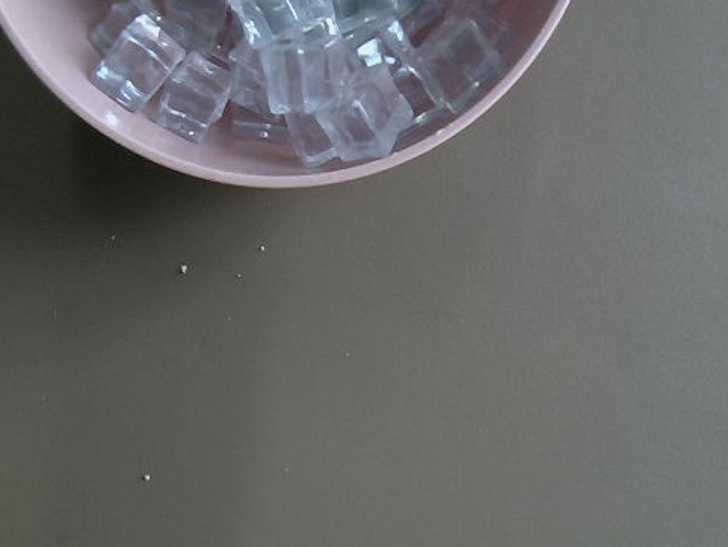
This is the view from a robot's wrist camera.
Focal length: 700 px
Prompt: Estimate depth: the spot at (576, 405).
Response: approximately 0.321 meters

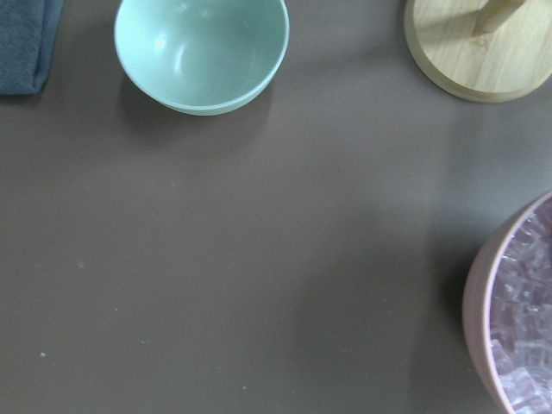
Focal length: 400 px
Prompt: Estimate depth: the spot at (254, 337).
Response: approximately 0.332 meters

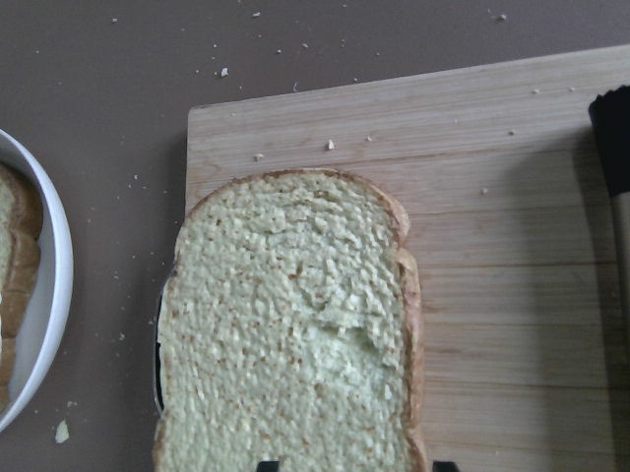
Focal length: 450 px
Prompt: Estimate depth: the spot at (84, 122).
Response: approximately 0.278 meters

